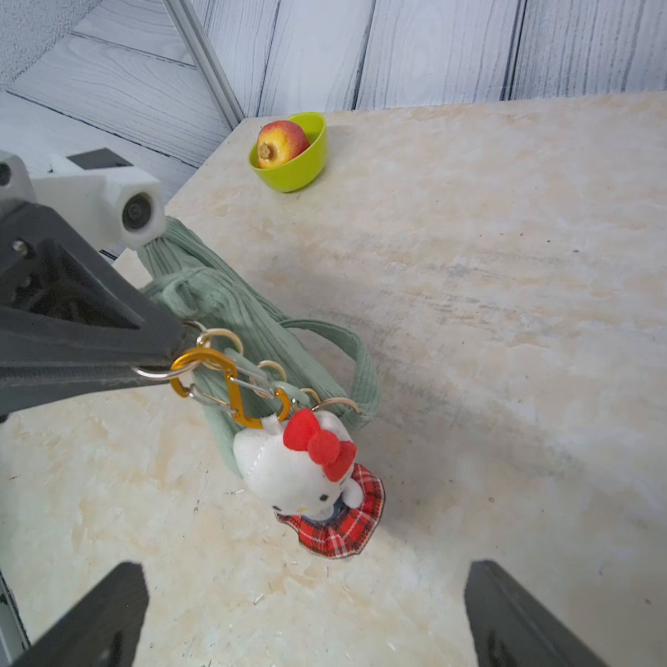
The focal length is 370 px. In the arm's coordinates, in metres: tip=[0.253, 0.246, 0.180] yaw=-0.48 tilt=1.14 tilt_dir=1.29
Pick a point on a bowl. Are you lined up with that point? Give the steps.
Bowl: pixel (289, 177)
Where the gripper would land if lowered vertically: (413, 613)
Error right in the image ≈ -0.077 m
Error up in the image ≈ 0.414 m
Image right, in the arm's axes = (cos(yaw), sin(yaw)) = (cos(-0.48), sin(-0.48)) = (0.887, -0.462)
Image up, in the arm's axes = (-sin(yaw), cos(yaw)) = (0.462, 0.887)
Move = error right * image right + error up * image up = -0.077 * (0.887, -0.462) + 0.414 * (0.462, 0.887) = (0.123, 0.403) m
Target = tip + move = (0.253, 0.246) + (0.123, 0.403) = (0.376, 0.649) m
Length of the move = sqrt(0.123^2 + 0.403^2) = 0.421 m
Lined up (within 0.02 m)? 0.421 >= 0.02, so no
